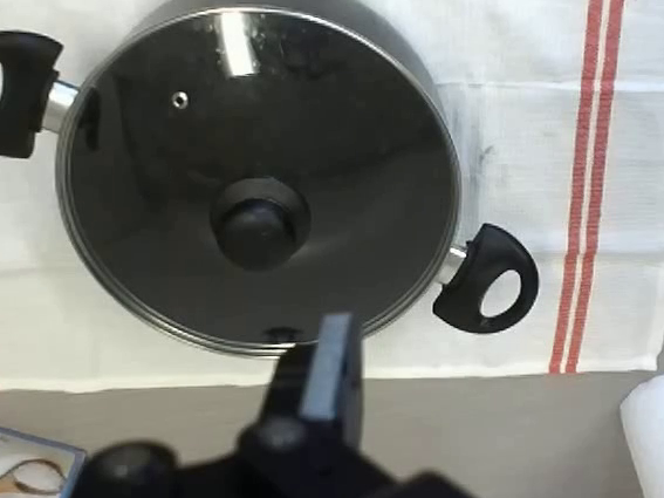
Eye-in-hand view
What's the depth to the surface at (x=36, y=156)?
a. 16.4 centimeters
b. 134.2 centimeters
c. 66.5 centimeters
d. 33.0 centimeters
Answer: c.
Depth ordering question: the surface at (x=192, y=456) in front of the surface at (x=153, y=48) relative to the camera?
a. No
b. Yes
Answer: a.
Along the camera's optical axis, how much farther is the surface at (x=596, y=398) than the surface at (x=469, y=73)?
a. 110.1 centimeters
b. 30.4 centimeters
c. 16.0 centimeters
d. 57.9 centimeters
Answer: c.
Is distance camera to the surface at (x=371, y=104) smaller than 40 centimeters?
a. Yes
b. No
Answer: b.
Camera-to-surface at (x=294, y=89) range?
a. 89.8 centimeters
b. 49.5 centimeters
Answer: b.
